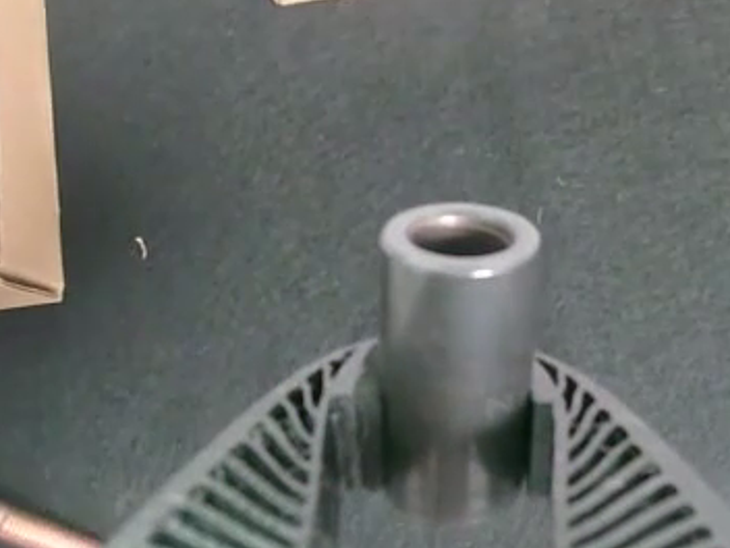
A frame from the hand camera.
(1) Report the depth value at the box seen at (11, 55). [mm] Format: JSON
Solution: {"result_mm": 283}
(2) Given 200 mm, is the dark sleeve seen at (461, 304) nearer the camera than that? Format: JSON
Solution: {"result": true}
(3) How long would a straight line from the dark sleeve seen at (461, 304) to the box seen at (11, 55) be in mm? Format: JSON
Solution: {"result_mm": 218}
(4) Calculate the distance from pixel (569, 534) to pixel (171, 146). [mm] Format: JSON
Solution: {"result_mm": 234}
